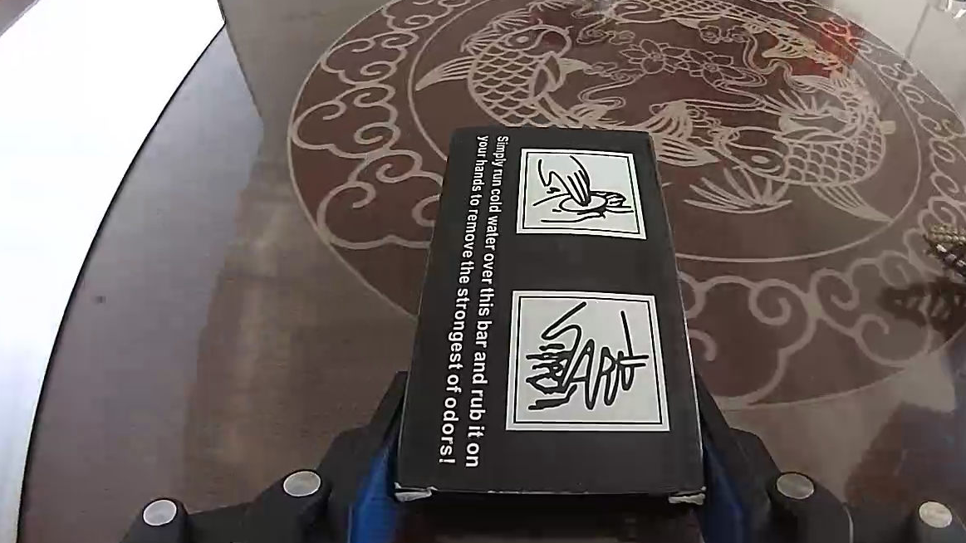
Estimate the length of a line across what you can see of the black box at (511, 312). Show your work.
Physical size ≈ 5.6 cm
Edge pixels: (418, 312), (682, 313)
Size in pixels = √((682 − 418)² + (313 − 312)²) = 264 px
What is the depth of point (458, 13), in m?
0.266
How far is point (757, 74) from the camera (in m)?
0.233
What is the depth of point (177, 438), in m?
0.116
